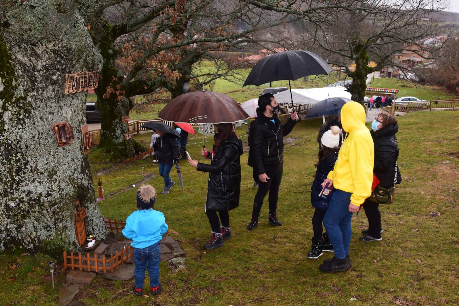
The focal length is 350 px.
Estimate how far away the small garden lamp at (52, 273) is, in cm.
411.7
